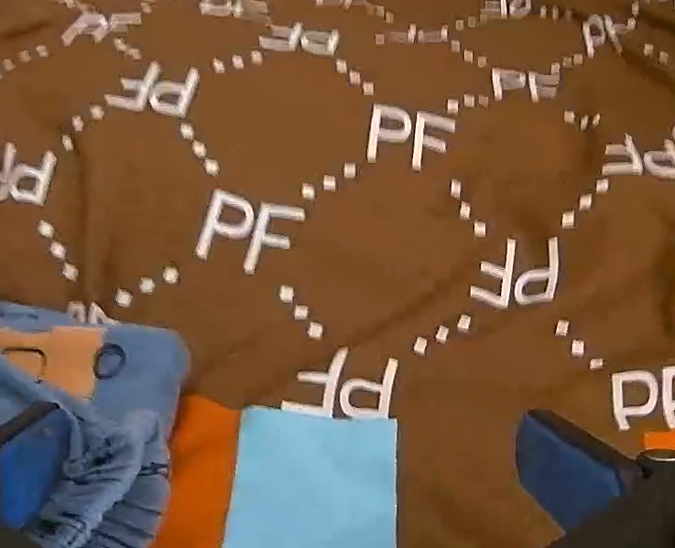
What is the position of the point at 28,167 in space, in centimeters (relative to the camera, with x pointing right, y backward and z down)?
(-11.8, -24.1, -4.0)

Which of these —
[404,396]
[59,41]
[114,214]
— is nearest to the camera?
[404,396]

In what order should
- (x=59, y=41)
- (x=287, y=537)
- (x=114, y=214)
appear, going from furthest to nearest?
(x=59, y=41) → (x=114, y=214) → (x=287, y=537)

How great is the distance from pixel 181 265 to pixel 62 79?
0.11m

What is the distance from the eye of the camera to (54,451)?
4.54 inches

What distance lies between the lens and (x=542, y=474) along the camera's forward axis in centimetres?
11.9

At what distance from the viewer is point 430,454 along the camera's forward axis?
19.3 cm

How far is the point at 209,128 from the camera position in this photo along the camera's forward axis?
0.835ft

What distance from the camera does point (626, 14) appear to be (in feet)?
1.07

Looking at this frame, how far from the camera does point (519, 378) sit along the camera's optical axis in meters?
0.22

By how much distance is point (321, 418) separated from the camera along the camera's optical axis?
202 millimetres

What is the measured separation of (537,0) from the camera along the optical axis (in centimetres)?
36.3

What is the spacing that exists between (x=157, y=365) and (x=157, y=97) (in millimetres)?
124

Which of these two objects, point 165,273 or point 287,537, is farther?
point 165,273

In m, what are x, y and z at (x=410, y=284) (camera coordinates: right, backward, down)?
(0.026, -0.238, 0.004)

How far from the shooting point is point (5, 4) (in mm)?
313

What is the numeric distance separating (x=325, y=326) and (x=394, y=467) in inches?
2.29

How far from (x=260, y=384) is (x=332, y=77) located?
13.5 cm

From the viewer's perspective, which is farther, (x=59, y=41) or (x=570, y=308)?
(x=59, y=41)

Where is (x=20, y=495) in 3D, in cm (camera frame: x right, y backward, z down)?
(-5.3, -10.2, 3.8)

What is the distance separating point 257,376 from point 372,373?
3.6cm

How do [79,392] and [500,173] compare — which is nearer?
[79,392]

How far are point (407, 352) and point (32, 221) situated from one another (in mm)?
141
